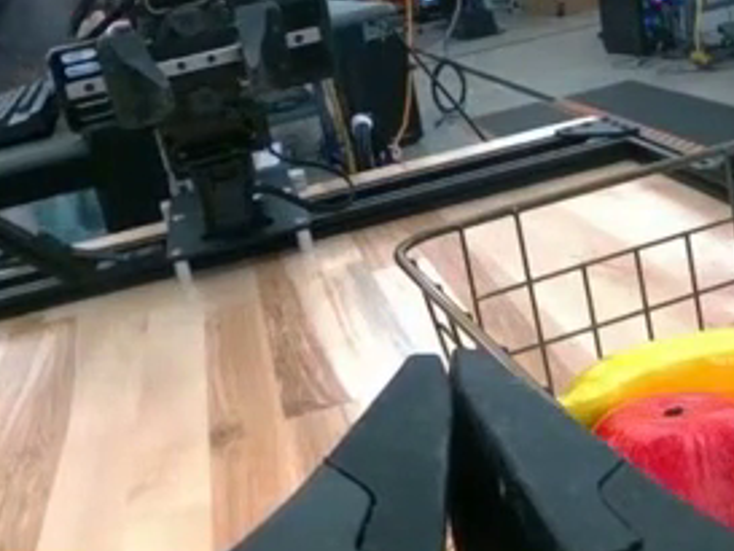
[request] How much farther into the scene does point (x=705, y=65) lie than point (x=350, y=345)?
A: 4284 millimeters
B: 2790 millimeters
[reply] A: 4284 millimeters
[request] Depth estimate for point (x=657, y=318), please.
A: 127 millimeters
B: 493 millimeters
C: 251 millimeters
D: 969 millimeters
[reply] B: 493 millimeters
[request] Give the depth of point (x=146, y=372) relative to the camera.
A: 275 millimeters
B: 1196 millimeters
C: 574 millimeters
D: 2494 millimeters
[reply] C: 574 millimeters
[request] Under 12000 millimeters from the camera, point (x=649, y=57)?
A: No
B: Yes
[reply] B: Yes
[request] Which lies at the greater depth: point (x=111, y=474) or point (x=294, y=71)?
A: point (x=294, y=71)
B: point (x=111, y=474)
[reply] A: point (x=294, y=71)
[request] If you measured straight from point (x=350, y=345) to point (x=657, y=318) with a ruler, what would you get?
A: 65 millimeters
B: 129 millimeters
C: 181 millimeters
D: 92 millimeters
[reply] C: 181 millimeters
